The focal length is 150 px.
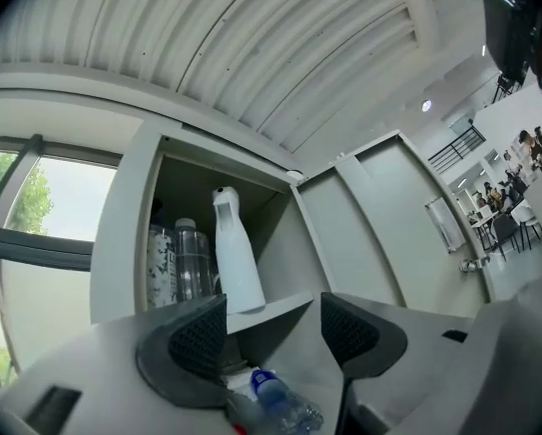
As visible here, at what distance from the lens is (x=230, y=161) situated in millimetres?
225

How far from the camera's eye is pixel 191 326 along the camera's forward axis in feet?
0.157

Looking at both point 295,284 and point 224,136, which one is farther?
point 224,136

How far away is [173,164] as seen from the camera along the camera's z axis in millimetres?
185

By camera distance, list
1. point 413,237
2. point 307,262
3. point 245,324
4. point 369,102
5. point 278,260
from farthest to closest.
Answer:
point 369,102 → point 278,260 → point 307,262 → point 413,237 → point 245,324

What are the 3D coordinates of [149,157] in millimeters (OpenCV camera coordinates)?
(-127, -64, 129)

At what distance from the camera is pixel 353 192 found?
0.243 meters

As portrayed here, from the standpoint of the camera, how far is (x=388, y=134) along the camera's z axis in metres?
0.234

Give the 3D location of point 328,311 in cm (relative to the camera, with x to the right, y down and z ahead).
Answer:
(3.3, 5.4, 7.5)

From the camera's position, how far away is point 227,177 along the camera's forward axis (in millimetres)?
245

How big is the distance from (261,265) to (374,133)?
1.458 meters

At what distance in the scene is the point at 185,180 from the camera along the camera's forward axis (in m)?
0.215

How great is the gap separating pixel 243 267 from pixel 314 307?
0.168 meters

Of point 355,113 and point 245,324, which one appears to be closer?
point 245,324

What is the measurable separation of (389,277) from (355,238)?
8.4 cm

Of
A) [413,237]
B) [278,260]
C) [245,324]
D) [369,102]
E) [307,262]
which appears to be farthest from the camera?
[369,102]

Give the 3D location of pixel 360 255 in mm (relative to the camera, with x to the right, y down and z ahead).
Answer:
(148, 61, 220)

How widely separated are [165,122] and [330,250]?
111.5 centimetres

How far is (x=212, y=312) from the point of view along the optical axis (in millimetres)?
64

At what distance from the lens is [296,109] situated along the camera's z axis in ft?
3.878

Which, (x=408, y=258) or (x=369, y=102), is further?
(x=369, y=102)

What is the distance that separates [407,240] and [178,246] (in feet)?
1.161

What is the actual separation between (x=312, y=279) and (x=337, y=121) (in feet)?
5.106
